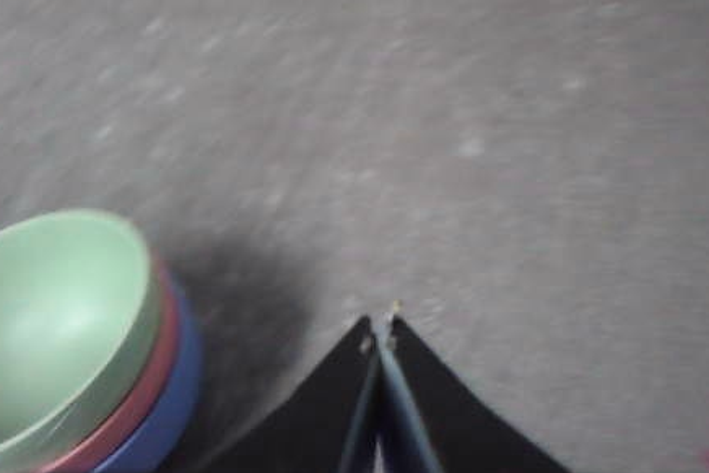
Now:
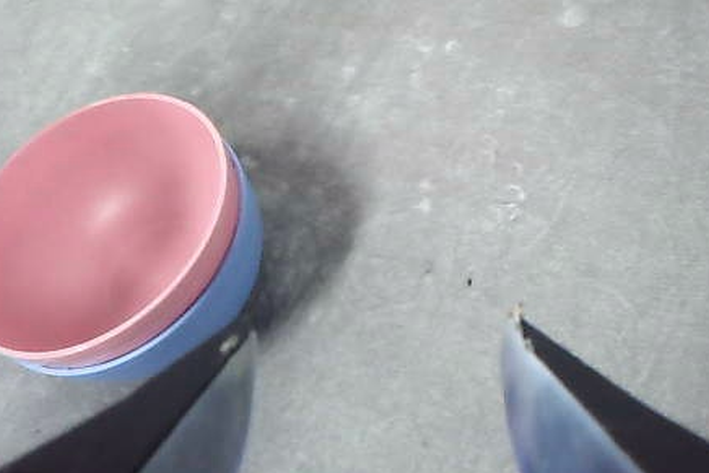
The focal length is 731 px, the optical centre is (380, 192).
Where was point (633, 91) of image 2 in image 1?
[529, 211]
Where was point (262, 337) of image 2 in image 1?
[196, 462]
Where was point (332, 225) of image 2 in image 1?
[262, 345]
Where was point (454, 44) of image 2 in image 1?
[371, 173]
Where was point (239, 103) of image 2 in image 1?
[171, 232]
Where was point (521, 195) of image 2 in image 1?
[437, 309]
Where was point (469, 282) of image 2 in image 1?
hidden
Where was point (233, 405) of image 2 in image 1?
on the gripper
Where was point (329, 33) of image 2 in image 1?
[255, 167]
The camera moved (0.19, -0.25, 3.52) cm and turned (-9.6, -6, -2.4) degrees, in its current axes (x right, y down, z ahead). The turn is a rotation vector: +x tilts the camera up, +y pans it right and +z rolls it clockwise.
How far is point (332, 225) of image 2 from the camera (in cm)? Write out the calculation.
Match in image 1: (262, 345)
Lens distortion: small
Without the rotation = (262, 345) rotated by (9.6, 6, 2.4) degrees = (338, 216)
Disparity in y = 216 - 225 = -9 px, too small to triangulate
Depth by eye ≈ 42.3 cm
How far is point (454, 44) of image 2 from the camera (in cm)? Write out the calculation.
Match in image 1: (371, 173)
Lens distortion: small
Without the rotation = (371, 173) rotated by (9.6, 6, 2.4) degrees = (452, 50)
Disparity in y = 50 - 44 = 6 px, too small to triangulate
Depth by eye ≈ 46.8 cm
